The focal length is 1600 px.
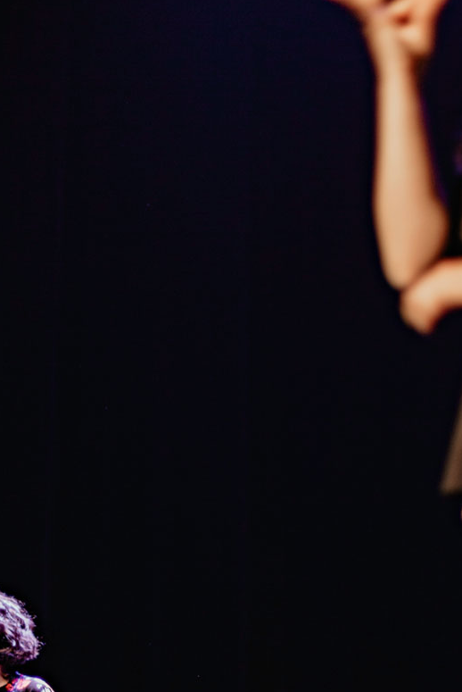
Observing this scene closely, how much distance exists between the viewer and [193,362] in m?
7.95

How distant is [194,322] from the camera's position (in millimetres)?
7994

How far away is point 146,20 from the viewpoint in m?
7.90

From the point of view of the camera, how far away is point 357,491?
7.76 meters

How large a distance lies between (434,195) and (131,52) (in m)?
6.60

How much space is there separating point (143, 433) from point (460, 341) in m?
1.60

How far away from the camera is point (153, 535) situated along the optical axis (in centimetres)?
770

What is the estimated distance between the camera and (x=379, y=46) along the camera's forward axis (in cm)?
159

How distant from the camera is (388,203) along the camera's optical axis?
1535 millimetres

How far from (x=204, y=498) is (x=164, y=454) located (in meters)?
0.29

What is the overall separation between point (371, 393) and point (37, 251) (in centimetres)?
175

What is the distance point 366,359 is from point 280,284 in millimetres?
605

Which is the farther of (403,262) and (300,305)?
(300,305)

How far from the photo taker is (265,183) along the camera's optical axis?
323 inches

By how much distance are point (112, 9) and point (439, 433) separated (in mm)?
2578

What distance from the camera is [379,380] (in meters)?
7.79

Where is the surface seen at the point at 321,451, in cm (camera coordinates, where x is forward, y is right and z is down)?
(790, 45, 52)

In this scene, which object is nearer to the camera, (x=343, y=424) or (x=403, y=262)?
(x=403, y=262)

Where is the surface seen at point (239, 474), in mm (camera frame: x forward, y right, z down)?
(7877, 41, 634)

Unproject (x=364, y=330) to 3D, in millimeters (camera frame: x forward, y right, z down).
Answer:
(7898, 658, -74)

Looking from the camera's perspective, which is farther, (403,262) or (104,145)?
(104,145)
